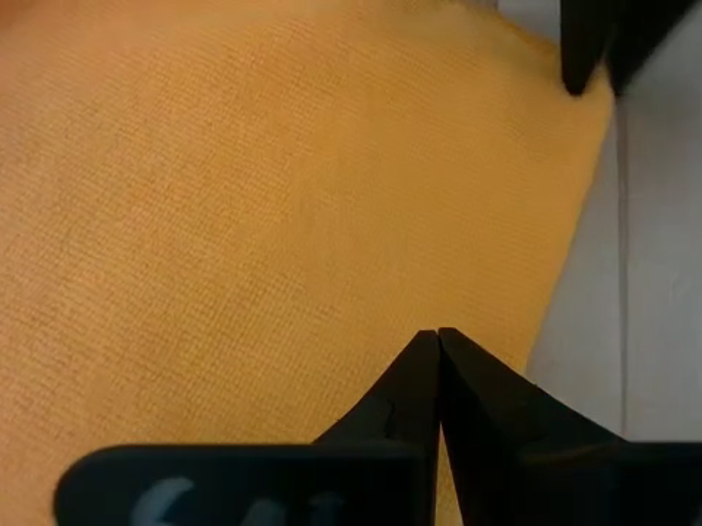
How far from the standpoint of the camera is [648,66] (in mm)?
161

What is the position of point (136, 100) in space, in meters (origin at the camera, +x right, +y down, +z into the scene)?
(-0.065, -0.050, 0.150)

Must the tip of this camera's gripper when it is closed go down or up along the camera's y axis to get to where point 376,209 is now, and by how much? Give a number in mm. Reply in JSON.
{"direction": "up", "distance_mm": 36}

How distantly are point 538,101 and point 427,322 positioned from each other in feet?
0.268

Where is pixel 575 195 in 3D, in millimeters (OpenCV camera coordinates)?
(69, -21, 140)

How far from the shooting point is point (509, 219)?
136 mm

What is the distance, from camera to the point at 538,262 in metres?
0.132

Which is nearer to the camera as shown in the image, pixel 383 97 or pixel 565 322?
pixel 565 322

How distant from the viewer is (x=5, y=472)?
0.116 meters

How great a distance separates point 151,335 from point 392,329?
6.2cm

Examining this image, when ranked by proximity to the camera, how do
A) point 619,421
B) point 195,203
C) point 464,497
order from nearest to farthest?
1. point 464,497
2. point 619,421
3. point 195,203

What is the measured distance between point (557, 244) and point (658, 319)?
35 millimetres

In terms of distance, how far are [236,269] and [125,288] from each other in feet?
0.094

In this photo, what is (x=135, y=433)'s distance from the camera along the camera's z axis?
0.119 metres

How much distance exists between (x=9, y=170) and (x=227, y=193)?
2.42 inches

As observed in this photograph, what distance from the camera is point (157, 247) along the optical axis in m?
0.134

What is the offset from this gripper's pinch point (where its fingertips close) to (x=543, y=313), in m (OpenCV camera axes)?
(0.034, -0.006, 0.020)

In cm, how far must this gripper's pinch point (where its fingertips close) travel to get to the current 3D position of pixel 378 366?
2.0

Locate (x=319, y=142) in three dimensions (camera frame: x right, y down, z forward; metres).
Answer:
(-0.009, -0.037, 0.146)

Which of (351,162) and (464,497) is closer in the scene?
(464,497)

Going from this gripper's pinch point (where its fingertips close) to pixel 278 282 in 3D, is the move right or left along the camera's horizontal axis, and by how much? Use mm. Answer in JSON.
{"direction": "left", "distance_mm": 39}

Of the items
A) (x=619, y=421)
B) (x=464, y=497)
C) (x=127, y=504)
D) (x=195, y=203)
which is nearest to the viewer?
(x=127, y=504)

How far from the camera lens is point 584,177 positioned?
0.467ft

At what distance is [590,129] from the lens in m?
0.148

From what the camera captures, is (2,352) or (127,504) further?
(2,352)

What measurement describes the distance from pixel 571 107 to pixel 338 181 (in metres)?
0.080

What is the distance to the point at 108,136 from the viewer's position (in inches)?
5.74
